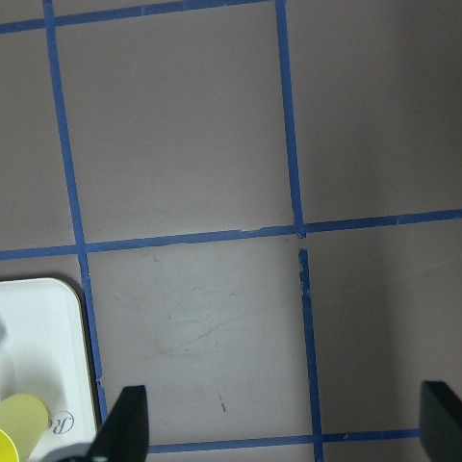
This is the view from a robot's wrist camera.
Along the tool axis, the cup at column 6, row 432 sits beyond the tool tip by 25.5 cm.
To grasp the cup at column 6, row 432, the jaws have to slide left.
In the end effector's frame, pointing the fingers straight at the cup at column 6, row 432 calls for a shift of 25.0 cm left and 16.8 cm down.
